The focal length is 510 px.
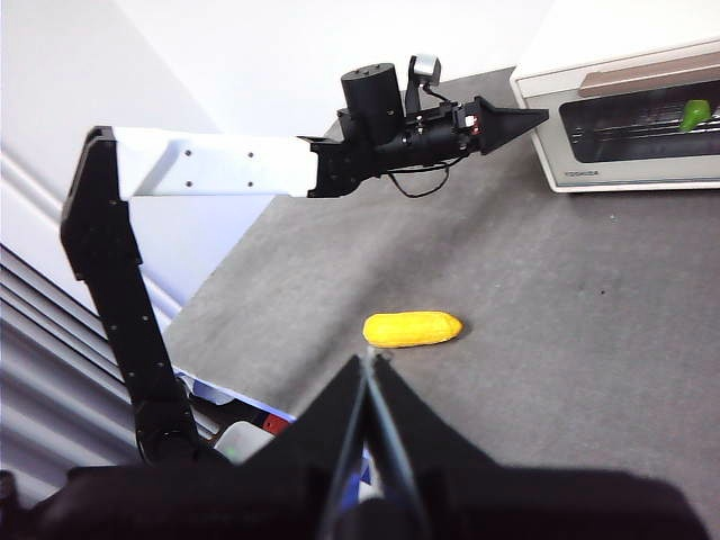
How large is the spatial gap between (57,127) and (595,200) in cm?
134.1

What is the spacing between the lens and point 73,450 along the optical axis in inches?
56.91

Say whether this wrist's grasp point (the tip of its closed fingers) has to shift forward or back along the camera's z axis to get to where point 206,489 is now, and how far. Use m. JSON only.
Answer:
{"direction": "back", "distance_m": 0.080}

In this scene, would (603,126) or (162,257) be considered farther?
(162,257)

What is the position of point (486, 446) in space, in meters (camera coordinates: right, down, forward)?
(0.118, 0.179, 0.511)

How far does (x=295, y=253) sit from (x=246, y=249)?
155mm

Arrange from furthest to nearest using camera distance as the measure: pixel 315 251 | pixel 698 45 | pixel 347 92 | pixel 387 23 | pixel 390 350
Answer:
1. pixel 387 23
2. pixel 315 251
3. pixel 390 350
4. pixel 347 92
5. pixel 698 45

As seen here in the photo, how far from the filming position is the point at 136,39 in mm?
1421

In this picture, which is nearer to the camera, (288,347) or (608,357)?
(608,357)

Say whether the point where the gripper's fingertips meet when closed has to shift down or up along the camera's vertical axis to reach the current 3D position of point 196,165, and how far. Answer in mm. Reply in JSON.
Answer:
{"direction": "up", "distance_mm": 122}

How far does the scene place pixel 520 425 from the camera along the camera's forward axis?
1.664 ft

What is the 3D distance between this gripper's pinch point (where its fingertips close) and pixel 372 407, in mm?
25

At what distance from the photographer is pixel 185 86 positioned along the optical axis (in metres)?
1.54

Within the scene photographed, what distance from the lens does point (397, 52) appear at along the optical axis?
1.07 m

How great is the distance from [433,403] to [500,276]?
18.7 cm

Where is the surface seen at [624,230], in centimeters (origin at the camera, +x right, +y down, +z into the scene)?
(30.0, -4.5, 59.8)

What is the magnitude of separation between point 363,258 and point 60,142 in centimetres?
102.3

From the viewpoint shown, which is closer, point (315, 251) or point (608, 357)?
point (608, 357)

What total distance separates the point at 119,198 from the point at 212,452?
0.36 meters

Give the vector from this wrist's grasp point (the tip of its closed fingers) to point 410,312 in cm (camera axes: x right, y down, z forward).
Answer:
(5.2, 3.0, 50.7)

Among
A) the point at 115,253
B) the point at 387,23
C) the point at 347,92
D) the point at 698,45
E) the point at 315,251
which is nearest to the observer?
the point at 698,45

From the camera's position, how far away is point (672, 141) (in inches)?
21.07

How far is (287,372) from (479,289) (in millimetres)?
300

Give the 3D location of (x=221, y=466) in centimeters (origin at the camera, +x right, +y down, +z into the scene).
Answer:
(-1.7, 2.2, 5.7)

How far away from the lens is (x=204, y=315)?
952 mm

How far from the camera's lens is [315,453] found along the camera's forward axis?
8.2 centimetres

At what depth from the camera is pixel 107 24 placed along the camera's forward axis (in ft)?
4.49
